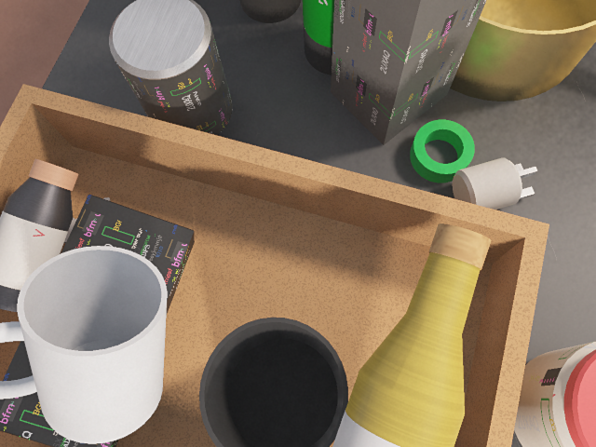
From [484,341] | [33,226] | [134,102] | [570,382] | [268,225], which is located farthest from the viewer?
[134,102]

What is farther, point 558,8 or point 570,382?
point 558,8

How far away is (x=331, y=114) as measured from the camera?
1.575 feet

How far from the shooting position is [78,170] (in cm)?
46.7

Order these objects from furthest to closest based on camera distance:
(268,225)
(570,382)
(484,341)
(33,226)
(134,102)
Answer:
(134,102), (268,225), (484,341), (33,226), (570,382)

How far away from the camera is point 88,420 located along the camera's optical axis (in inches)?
11.91

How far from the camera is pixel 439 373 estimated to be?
27.4cm

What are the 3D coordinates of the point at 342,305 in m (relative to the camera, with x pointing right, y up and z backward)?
(0.035, -0.065, -0.422)

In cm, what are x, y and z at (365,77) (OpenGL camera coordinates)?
(5.2, 11.2, -41.3)

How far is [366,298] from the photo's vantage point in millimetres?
423

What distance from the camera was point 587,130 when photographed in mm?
466

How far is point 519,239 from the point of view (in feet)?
1.205

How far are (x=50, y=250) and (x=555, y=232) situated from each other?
0.387 meters

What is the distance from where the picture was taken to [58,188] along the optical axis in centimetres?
37.1

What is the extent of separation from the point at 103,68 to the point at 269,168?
0.749 ft

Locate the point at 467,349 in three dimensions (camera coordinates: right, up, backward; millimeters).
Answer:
(129, -96, -408)

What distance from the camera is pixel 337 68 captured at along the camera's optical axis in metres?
0.442

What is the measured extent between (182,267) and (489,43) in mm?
293

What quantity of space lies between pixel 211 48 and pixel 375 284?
21.8 centimetres

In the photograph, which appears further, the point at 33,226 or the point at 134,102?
the point at 134,102

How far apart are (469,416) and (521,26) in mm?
353

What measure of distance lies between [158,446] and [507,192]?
1.067 feet
